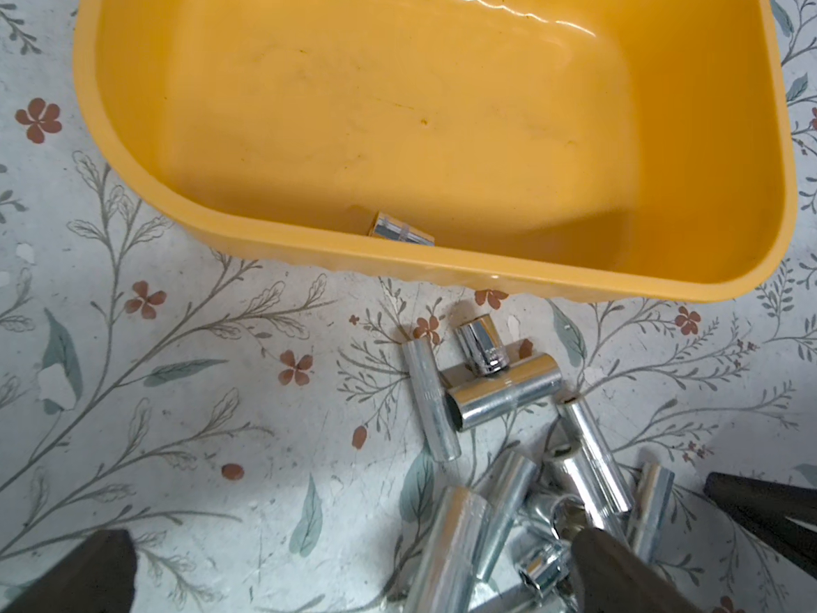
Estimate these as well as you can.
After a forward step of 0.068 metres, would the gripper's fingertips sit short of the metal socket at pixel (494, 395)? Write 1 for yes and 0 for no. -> 1
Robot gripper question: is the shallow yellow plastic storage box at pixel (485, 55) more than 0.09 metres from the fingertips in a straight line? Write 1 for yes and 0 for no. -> 1
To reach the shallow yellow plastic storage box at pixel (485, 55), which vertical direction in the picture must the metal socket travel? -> up
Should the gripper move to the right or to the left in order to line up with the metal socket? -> right
